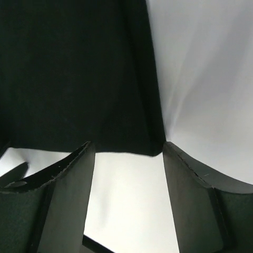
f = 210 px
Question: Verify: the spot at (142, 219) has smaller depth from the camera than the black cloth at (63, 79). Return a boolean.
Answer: false

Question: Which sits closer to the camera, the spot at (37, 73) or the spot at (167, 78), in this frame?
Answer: spot at (167, 78)

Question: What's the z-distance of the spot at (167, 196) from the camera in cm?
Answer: 20.5

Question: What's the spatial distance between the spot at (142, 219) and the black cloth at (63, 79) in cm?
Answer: 17.7

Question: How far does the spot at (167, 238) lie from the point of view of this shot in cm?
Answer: 23.2

